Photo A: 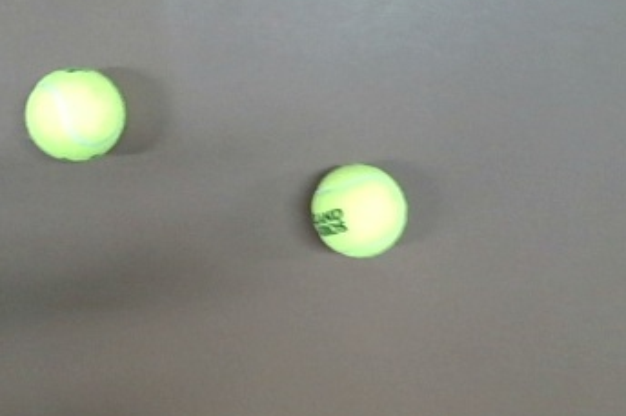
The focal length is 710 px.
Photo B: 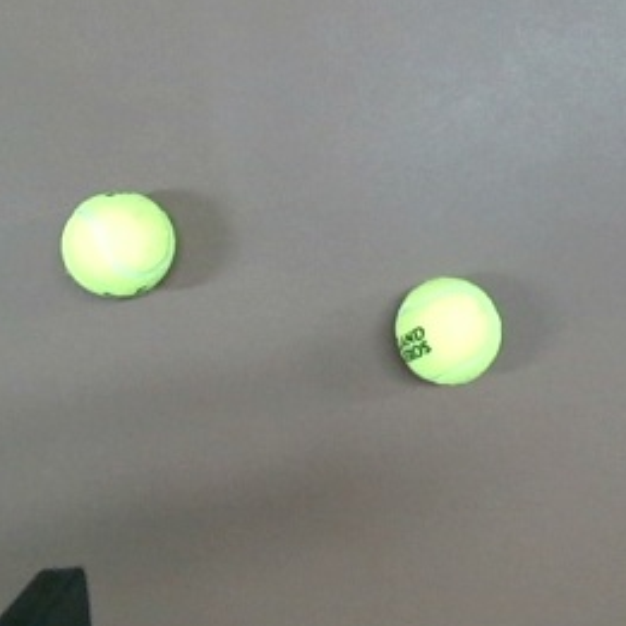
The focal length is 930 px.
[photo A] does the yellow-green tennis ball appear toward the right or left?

Left

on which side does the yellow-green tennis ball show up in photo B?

Right

